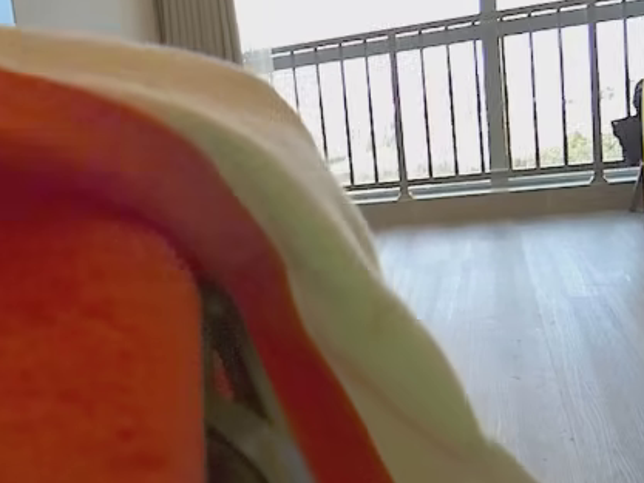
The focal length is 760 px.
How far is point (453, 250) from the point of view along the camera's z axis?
117.63 inches

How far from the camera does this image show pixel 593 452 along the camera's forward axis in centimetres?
144.6

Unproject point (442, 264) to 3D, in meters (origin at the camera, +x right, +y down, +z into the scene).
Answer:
(0.404, 0.076, 2.822)

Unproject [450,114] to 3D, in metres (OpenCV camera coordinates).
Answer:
(0.559, -0.574, 3.587)

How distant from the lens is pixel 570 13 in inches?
134.71

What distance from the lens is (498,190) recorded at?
139.75 inches

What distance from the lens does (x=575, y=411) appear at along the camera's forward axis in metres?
1.622

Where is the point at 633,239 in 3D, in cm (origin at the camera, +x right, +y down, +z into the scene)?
(105.3, -1.4, 290.7)

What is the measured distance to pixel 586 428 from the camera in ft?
5.052

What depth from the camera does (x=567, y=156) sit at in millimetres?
3556

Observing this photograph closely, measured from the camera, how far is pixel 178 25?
3.434 meters

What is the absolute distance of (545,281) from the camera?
8.217 feet
